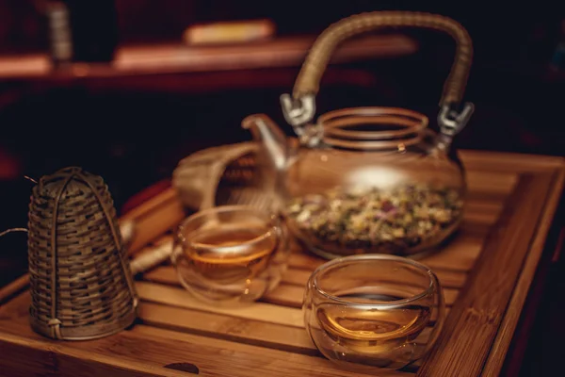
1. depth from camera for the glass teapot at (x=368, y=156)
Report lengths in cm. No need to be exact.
It's about 65 cm away.
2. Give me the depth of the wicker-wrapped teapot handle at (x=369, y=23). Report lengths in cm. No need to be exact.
Somewhere near 67 cm.
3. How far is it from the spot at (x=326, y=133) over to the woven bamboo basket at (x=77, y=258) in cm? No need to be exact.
It comes to 20 cm.
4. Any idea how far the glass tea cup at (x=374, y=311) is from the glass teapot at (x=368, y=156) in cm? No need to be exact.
Just about 16 cm.
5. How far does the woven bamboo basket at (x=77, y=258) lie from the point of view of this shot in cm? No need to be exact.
Its depth is about 55 cm.
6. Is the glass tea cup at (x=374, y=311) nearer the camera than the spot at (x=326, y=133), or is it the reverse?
The glass tea cup at (x=374, y=311).
